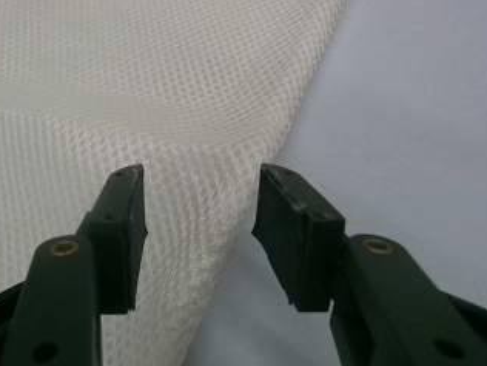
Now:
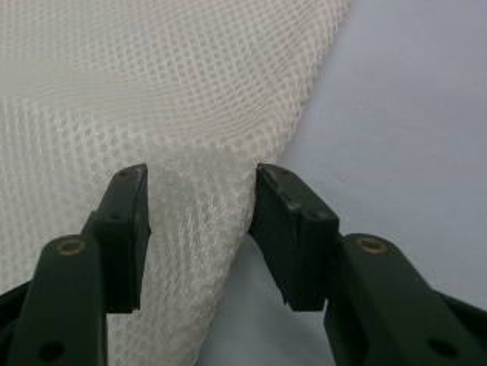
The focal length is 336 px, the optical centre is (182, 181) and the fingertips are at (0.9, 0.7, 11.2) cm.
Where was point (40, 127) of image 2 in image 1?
[61, 138]
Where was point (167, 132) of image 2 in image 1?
[171, 139]
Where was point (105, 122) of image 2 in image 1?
[117, 132]
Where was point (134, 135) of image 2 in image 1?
[142, 142]
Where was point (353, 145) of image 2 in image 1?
[334, 158]
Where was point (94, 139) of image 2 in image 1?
[107, 147]
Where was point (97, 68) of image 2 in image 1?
[110, 90]
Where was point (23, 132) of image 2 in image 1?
[46, 142]
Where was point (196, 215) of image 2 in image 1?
[195, 217]
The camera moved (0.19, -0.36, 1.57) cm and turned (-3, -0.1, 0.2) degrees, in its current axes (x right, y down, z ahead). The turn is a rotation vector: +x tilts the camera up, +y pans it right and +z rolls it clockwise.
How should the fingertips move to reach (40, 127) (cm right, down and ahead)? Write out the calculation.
Same point in image 1: (61, 138)
Lens distortion: small
With the camera's turn undone = (61, 138) rotated by (3, 0.1, -0.2) degrees = (61, 120)
Disparity in x = 61 - 40 = 21 px
Pixels from centre = 61 - 182 = -121 px
Depth = (focal length * move right - pixels from centre * move ahead) / disparity = (336 * 0.19 - (-121) * 1.57) / 21 = (63.84 - (-189.97)) / 21 = 253.81 / 21 = 12.1 cm
Right of the camera = (x - centre x) * depth / focal length = (40 - 182) * 12.1 / 336 = -5.1 cm
Down from the camera = (y - centre y) * depth / focal length = (127 - 181) * 12.1 / 336 = -1.9 cm
From the fingertips = (right, down, depth) - fingertips = (-5.1, -1.9, 12.1) - (0.9, 0.7, 11.2) = (-6.0, -2.6, 0.9) cm
If I closed now, would that point be between the fingertips? no
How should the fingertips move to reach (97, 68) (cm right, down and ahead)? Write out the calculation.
Same point in image 1: (110, 90)
Lens distortion: small
With the camera's turn undone = (110, 90) rotated by (3, 0.1, -0.2) degrees = (109, 71)
Disparity in x = 109 - 97 = 12 px
Pixels from centre = 109 - 182 = -73 px
Depth = (focal length * move right - pixels from centre * move ahead) / disparity = (336 * 0.19 - (-73) * 1.57) / 12 = (63.84 - (-114.61)) / 12 = 178.45 / 12 = 14.9 cm
Right of the camera = (x - centre x) * depth / focal length = (97 - 182) * 14.9 / 336 = -3.8 cm
Down from the camera = (y - centre y) * depth / focal length = (68 - 181) * 14.9 / 336 = -5.0 cm
From the fingertips = (right, down, depth) - fingertips = (-3.8, -5.0, 14.9) - (0.9, 0.7, 11.2) = (-4.7, -5.7, 3.7) cm
If I closed now, would that point be between the fingertips? no
